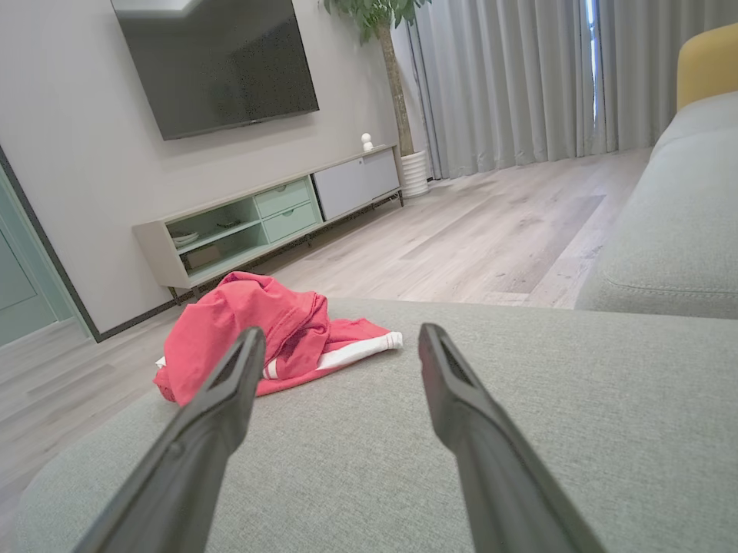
the spot at pixel <24, 102> camera range	1.59 m
estimated depth of the spot at pixel <601, 369>	0.29 m
distance from camera to the spot at pixel <163, 318>	1.99 m
range the spot at pixel <24, 102> to the spot at pixel <163, 318>	1.17 m
distance from the spot at pixel <613, 293> to the spot at pixel <553, 91>	3.28 m
which nearer the spot at pixel <535, 29> vs the spot at pixel <613, 293>	the spot at pixel <613, 293>
the spot at pixel <314, 61> depth from viewpoint	2.85 m
